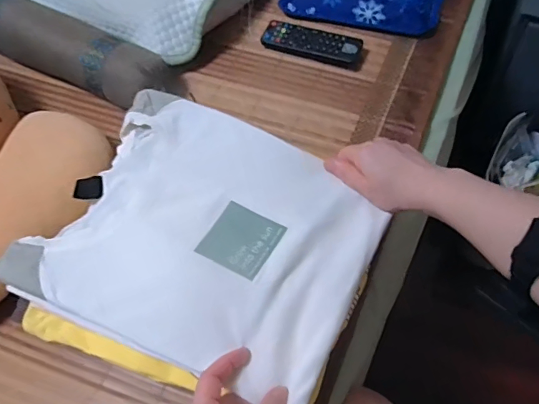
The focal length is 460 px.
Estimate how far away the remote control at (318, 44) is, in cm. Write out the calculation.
Opposite edges: (262, 34), (362, 57)
True span across the view: about 15.2 cm
Span in pixels = sqrt((362 - 262)^2 + (57 - 34)^2) = 103 px
Distance from the camera = focal length * true span / span in pixels = 460 * 15.2 / 103 = 67.9 cm
